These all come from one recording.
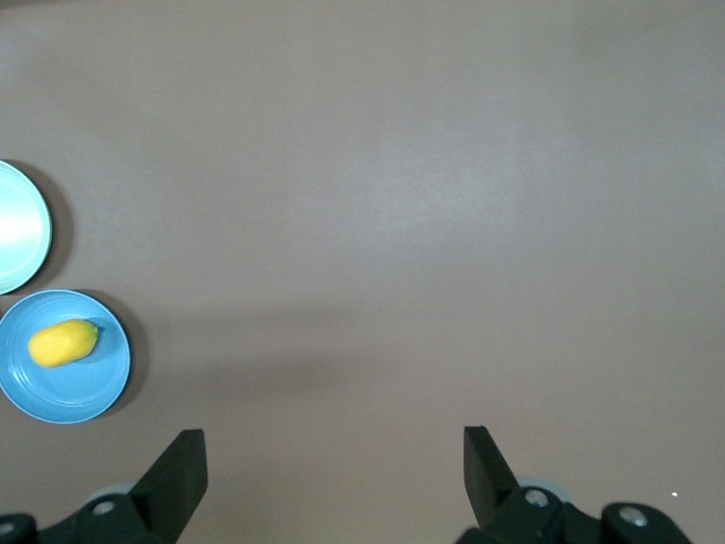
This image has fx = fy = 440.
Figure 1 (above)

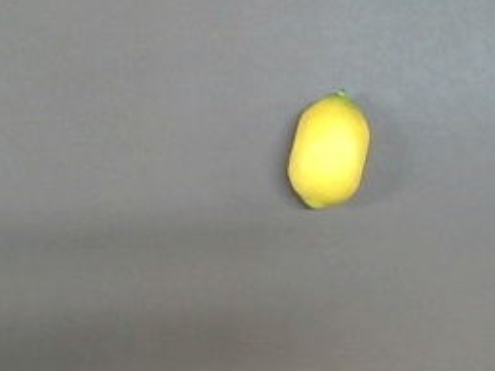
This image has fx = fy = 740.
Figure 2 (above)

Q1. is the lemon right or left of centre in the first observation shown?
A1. left

